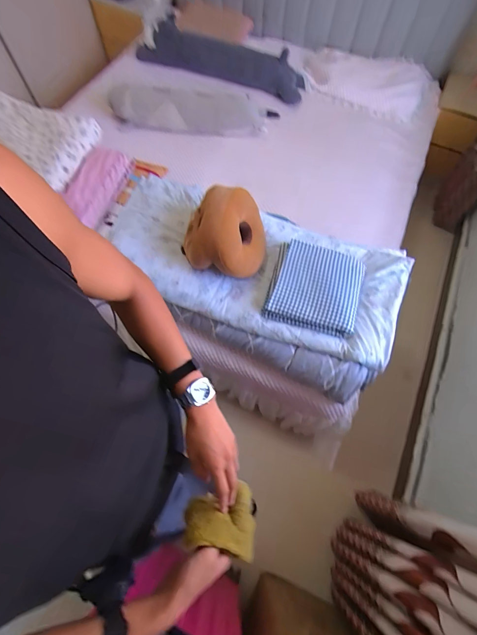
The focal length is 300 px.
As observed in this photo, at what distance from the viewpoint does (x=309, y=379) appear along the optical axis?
3.476 ft

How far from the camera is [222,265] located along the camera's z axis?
1.009 meters

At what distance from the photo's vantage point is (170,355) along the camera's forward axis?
50.2cm

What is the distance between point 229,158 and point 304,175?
414mm

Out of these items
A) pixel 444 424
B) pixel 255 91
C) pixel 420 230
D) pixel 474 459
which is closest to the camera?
pixel 474 459

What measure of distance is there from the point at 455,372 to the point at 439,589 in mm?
1048

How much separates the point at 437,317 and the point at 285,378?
135.4 centimetres

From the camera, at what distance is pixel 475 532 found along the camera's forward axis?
76.1cm

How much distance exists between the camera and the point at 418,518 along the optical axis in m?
0.945

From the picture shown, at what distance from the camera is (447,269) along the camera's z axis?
6.663 ft

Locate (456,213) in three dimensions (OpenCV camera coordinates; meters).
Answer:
(1.404, -0.669, 1.986)

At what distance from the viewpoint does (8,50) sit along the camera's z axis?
69.58 inches

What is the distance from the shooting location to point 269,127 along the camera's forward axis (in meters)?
1.674

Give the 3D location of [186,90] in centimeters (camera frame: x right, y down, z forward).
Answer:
(-26.3, -113.3, 154.0)

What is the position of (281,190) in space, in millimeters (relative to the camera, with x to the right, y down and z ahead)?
(229, -684, 1655)

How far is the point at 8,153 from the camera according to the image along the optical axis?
0.238 meters

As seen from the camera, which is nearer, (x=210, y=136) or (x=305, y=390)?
(x=305, y=390)

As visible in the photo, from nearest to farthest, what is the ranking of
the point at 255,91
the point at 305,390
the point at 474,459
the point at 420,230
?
the point at 305,390
the point at 474,459
the point at 255,91
the point at 420,230

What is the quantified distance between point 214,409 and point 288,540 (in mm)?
1533

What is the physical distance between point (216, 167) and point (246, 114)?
0.284m

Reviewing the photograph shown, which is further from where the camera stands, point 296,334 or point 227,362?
point 227,362

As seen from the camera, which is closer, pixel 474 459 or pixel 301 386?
pixel 301 386

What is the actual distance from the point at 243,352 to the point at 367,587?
933 millimetres
